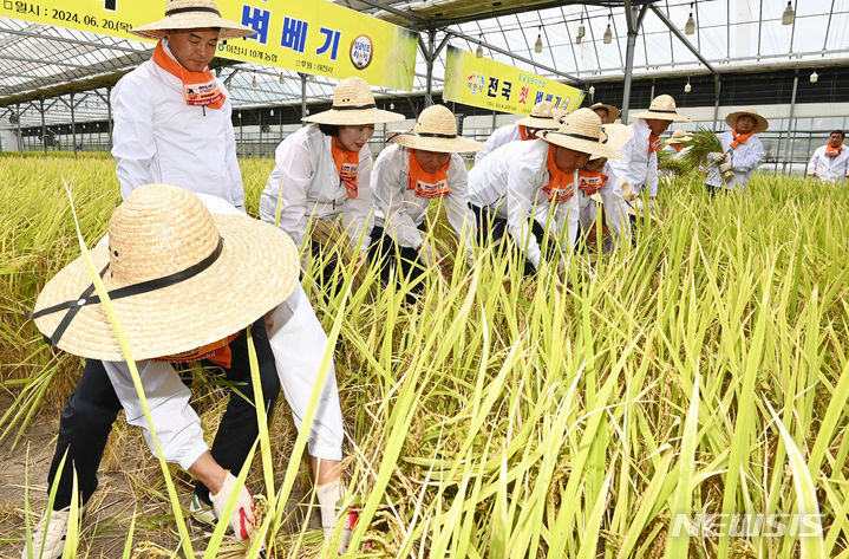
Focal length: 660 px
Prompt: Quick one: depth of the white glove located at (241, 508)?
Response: 1.090 m

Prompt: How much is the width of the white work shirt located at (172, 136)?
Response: 0.472 m

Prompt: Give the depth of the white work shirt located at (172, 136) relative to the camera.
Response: 2.069 m

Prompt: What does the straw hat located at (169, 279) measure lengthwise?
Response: 0.412 m

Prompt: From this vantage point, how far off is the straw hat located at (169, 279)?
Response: 1.001 m

